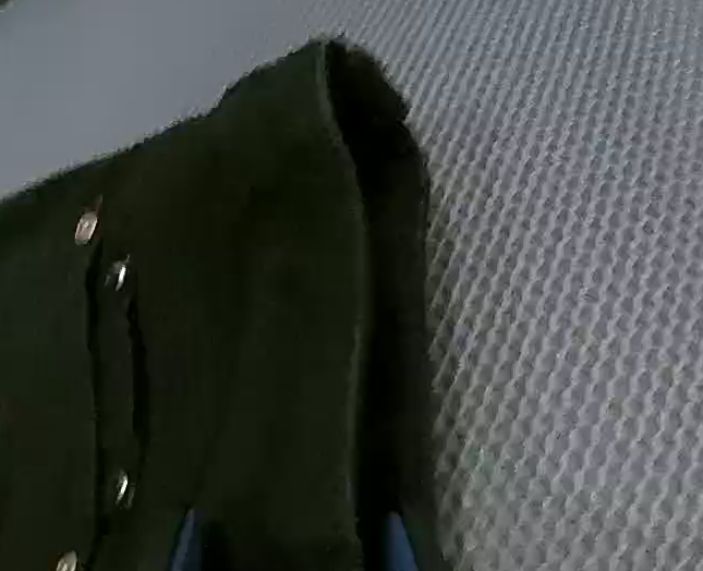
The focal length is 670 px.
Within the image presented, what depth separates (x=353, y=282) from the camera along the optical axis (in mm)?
150

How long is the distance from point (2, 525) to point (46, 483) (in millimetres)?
24

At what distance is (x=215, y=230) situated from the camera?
179mm

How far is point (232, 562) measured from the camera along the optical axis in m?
0.128

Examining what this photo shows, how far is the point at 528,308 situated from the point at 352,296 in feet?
0.172

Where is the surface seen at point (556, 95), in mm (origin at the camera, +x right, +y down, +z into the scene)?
(67, -62, 205)

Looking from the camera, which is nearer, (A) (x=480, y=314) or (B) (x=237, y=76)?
(A) (x=480, y=314)

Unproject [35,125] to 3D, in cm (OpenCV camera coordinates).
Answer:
(-18.0, -9.6, 35.1)

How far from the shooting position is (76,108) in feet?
1.106

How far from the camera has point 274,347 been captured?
15.3 cm

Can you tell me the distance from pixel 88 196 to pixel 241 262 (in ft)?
0.260

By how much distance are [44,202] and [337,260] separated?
0.137 meters

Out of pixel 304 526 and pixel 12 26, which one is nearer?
pixel 304 526

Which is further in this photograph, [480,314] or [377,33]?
[377,33]

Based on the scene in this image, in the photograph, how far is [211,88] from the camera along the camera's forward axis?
0.948ft

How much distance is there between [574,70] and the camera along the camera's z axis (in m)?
0.208

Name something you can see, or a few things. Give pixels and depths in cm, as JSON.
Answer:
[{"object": "pants", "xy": [183, 374], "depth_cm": 16.6}]

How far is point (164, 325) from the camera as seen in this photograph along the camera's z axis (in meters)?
0.175
